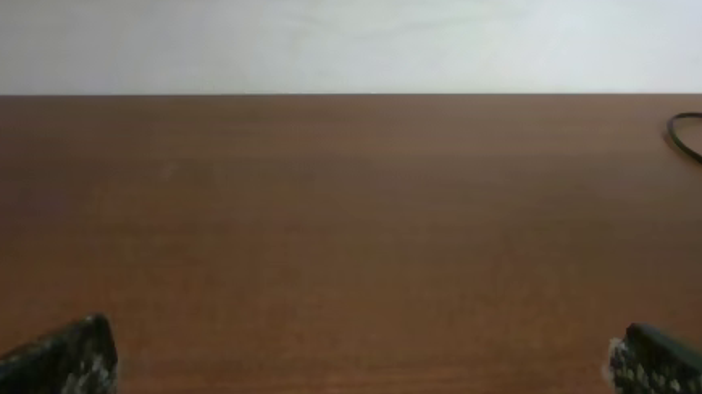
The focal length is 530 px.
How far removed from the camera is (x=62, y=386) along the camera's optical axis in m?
0.08

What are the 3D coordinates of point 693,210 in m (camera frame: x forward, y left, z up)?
(0.415, -0.281, -0.011)

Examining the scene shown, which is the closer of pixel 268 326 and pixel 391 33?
pixel 268 326

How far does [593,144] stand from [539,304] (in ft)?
0.79

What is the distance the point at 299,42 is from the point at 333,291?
34.1 cm

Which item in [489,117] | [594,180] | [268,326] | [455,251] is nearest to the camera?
[268,326]

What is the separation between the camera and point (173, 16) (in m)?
0.58

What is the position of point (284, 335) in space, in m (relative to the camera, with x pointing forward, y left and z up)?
(0.324, 0.039, -0.082)

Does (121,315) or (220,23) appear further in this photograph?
(220,23)

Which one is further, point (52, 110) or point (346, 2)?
point (52, 110)

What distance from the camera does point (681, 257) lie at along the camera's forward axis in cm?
37.0

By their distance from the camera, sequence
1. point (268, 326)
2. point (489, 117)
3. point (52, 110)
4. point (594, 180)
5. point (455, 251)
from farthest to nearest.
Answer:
1. point (52, 110)
2. point (489, 117)
3. point (594, 180)
4. point (455, 251)
5. point (268, 326)

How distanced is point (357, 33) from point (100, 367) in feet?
1.77

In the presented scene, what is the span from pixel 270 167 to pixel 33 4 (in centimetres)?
34.7

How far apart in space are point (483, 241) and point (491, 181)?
8.6 cm

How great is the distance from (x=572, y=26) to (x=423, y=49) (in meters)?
0.17

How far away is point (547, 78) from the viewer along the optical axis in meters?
0.60

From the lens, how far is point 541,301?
13.34 inches

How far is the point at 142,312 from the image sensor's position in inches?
13.52

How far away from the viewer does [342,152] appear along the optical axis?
508 millimetres

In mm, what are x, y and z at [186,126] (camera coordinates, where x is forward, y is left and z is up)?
(563, 174, 75)

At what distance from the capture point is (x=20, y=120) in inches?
22.94

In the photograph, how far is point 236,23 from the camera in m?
0.58
